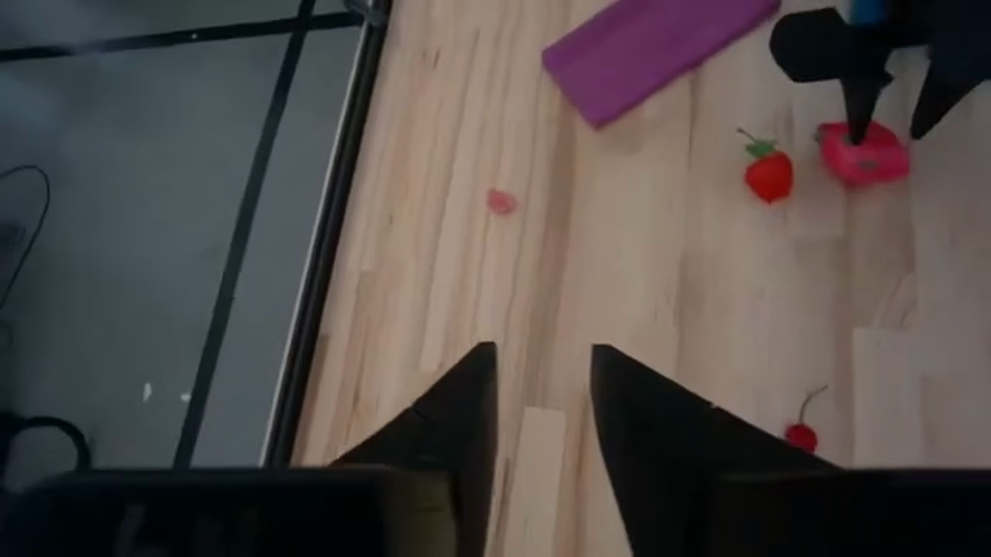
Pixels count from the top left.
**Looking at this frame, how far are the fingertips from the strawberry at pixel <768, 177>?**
424 mm.

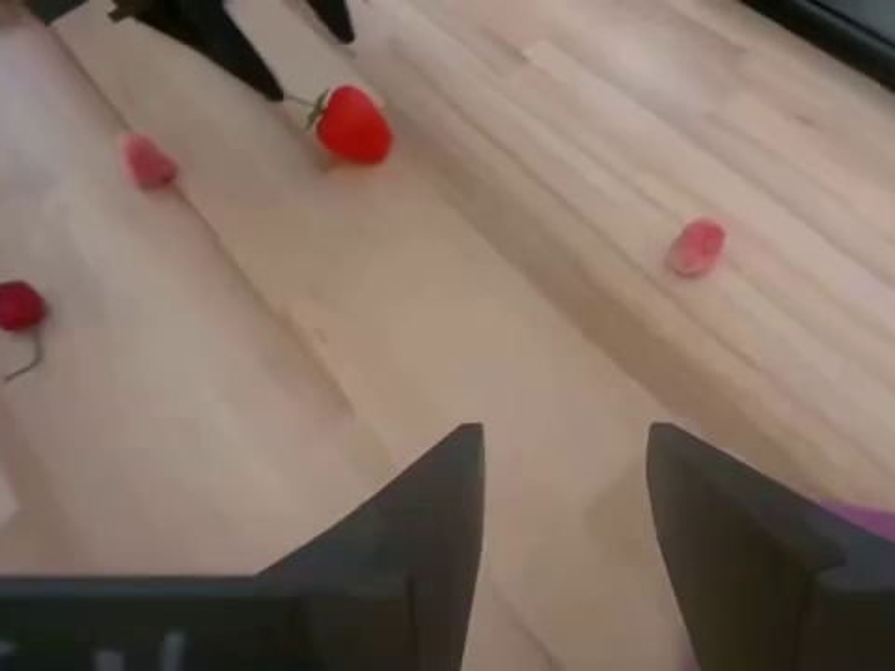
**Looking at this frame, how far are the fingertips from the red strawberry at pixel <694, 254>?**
232 mm.

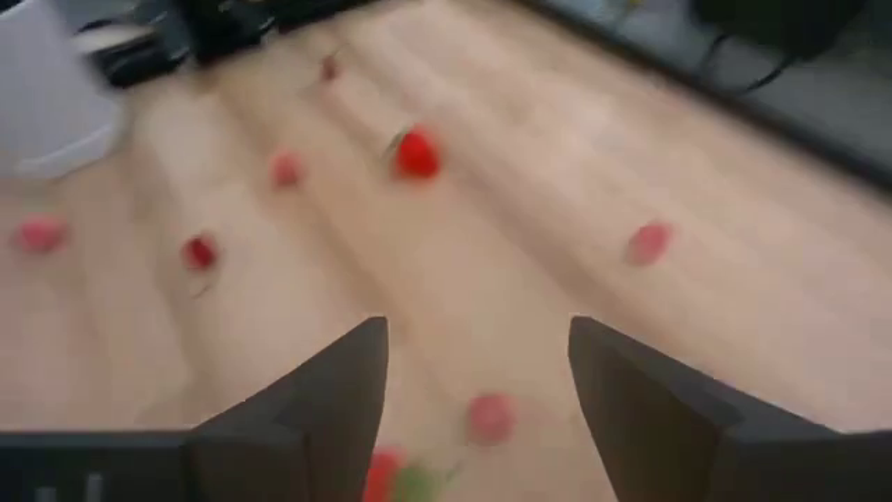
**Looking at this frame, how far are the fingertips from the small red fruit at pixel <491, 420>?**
192 mm.

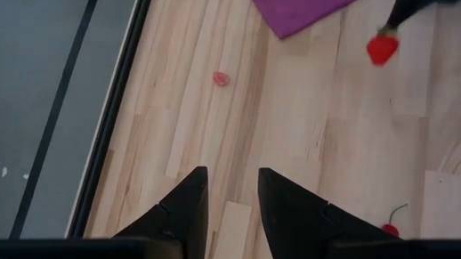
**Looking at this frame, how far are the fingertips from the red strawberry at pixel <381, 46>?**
382 mm.

